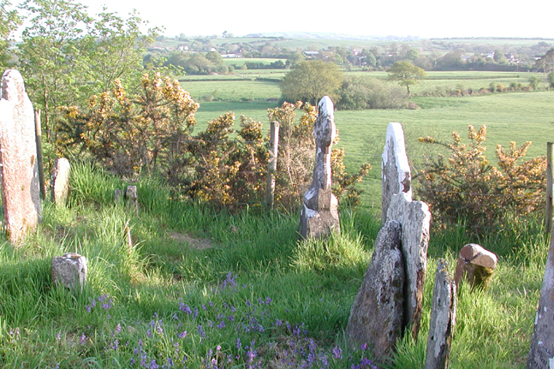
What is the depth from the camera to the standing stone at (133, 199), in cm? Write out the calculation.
Edge pixels: (133, 185), (136, 213)
Physical span parallel to the image plane ~ 42.4 cm
Apparent span = sqrt((136 - 133)**2 + (213 - 185)**2) = 28 px
Focal length ~ 490 px
Depth = focal length * physical span / apparent span = 490 * 42.4 / 28 = 742.0 cm
